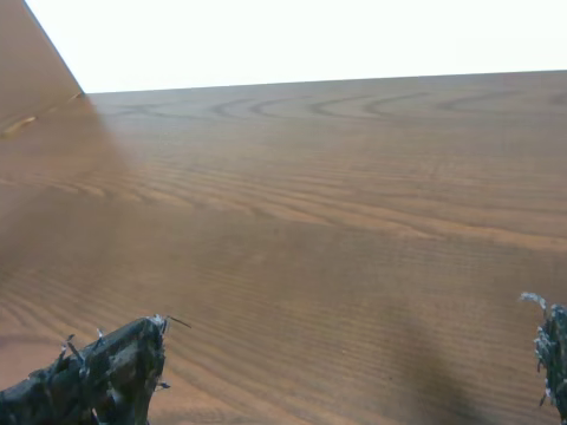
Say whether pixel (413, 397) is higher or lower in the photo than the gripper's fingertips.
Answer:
In the photo, pixel (413, 397) appears lower than the gripper's fingertips.
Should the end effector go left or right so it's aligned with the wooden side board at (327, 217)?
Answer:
Confirmed: left.
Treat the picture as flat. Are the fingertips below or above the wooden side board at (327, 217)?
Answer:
The fingertips appear below the wooden side board at (327, 217) in the picture.
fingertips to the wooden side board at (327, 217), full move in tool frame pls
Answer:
Go 1.3 cm left, 9.4 cm down and 27.4 cm forward.
